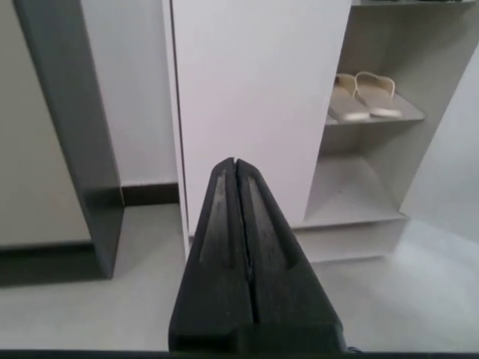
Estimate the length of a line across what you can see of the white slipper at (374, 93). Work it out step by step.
True size ≈ 6.8 cm
Endpoints: (354, 92), (393, 95)
Size in pixels = √((393 − 354)² + (95 − 92)²) = 39 px
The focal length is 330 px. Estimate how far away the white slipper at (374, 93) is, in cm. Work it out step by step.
Depth = focal length × true size ÷ size in pixels = 330 × 6.8 ÷ 39 = 57.5 cm
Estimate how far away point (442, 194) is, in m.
0.557
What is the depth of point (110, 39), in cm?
60.4
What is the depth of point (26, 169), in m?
0.477
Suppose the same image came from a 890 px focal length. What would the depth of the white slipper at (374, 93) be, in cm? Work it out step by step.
Depth = focal length × true size ÷ size in pixels = 890 × 6.8 ÷ 39 = 155.2 cm
